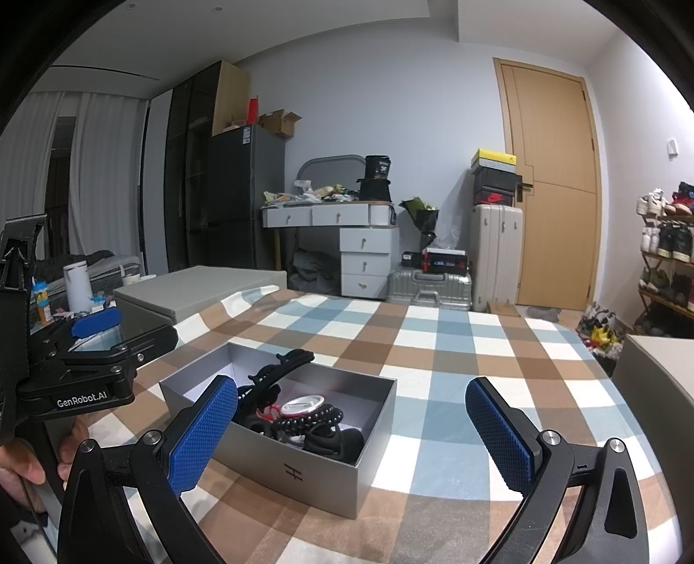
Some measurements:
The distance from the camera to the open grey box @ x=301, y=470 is 13 cm.
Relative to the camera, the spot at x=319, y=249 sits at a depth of 228 cm.
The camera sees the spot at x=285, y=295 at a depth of 63 cm.
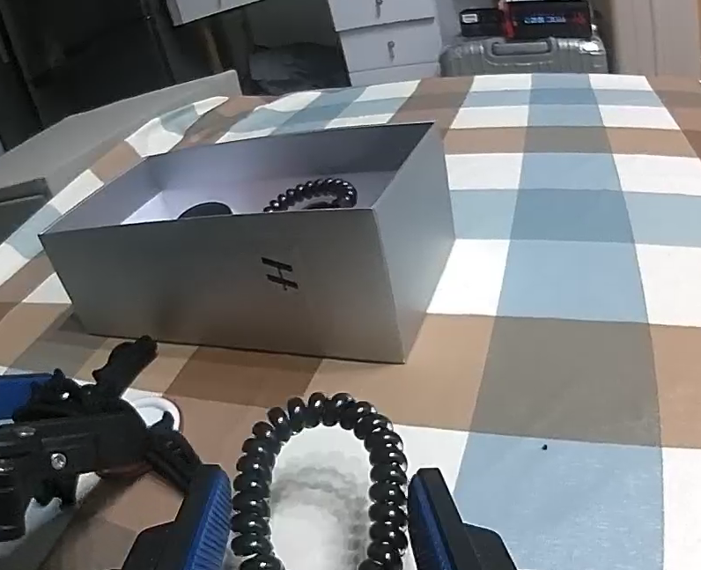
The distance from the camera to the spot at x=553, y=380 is 18 cm.
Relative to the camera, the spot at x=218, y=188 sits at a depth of 31 cm.
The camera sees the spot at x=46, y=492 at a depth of 17 cm.
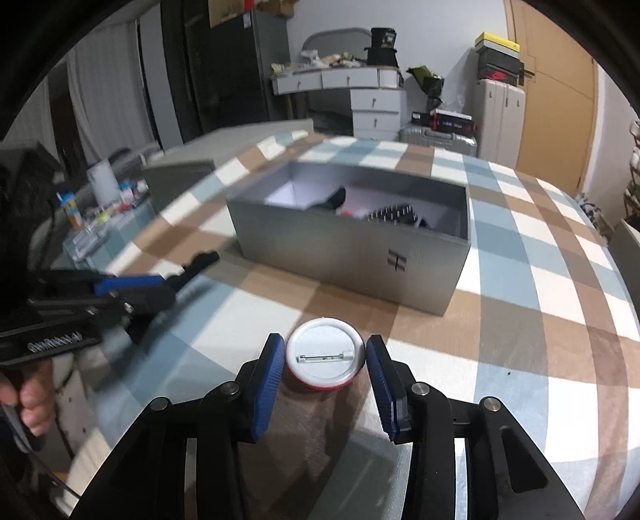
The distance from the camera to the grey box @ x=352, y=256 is 16 cm.
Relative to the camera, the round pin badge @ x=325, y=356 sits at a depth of 12 cm.
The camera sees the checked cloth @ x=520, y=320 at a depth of 15 cm.
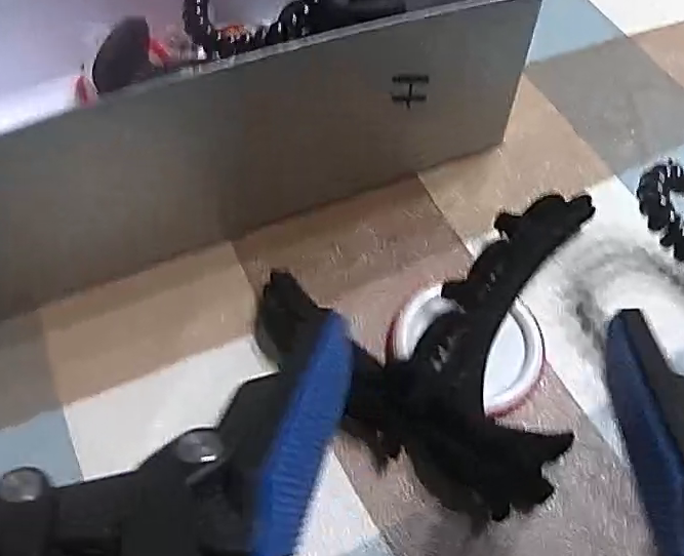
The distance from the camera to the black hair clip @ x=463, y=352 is 15 cm.
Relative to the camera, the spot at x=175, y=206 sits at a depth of 17 cm.
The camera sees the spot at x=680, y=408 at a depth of 8 cm.
